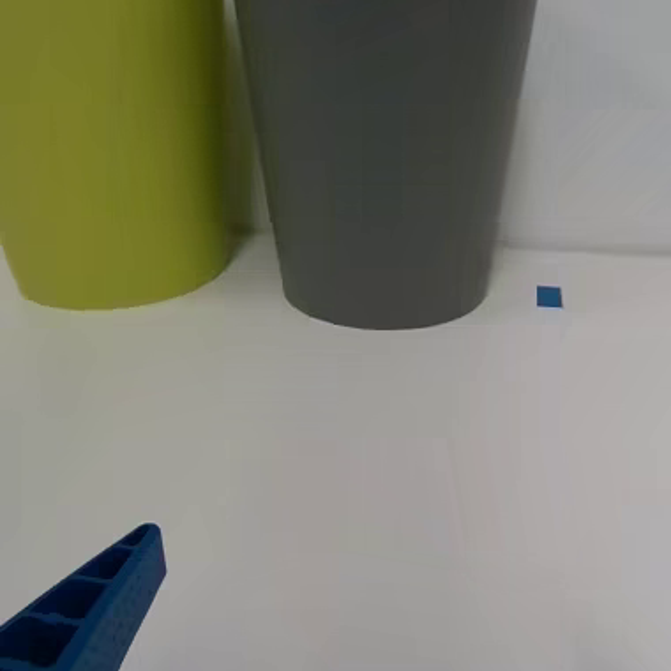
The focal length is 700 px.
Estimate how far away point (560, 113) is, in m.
0.562
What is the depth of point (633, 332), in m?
0.487
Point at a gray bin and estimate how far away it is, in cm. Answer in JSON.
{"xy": [384, 126], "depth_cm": 40.2}
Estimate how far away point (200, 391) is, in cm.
40.3
